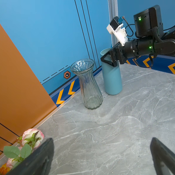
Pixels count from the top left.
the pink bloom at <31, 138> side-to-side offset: Left 28 centimetres
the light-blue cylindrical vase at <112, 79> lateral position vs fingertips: Right 5 centimetres
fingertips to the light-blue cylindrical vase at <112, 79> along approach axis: 38 centimetres
